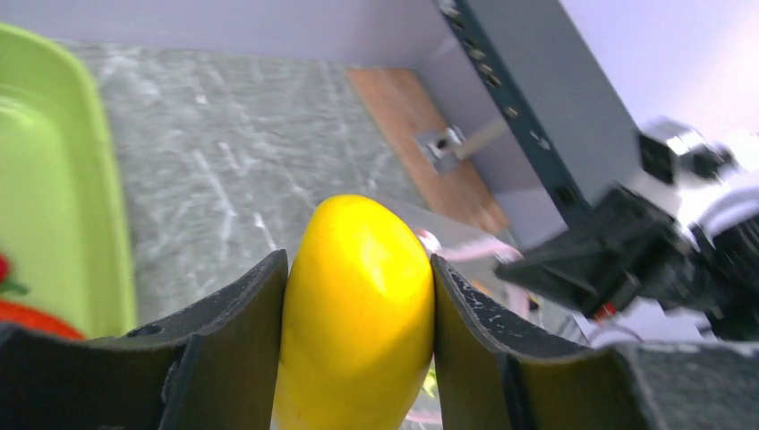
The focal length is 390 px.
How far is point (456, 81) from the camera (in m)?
0.941
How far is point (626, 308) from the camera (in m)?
0.304
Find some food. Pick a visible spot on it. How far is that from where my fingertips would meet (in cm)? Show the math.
Where the fingertips would meet: pixel (362, 262), depth ≈ 14.9 cm
Food: pixel (359, 295), depth ≈ 11.2 cm
Forward = object depth − fingertip depth = 11.2 − 14.9 = -3.7 cm
Right of the fingertips ≈ 0.1 cm
Down from the fingertips ≈ 0.5 cm
Straight-line distance = √(forward² + right² + down²) = √((-3.7)² + 0.1² + 0.5²) = 3.7 cm
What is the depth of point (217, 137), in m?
0.525
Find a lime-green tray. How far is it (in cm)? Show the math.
Location: (64, 235)
Edges: (58, 45), (69, 323)
Size in the image = √((69 − 58)² + (323 − 45)²) = 278 px
Physical size ≈ 26.1 cm
Distance from the camera = focal length × physical size ÷ size in the image = 390 × 26.1 ÷ 278 = 36.6 cm
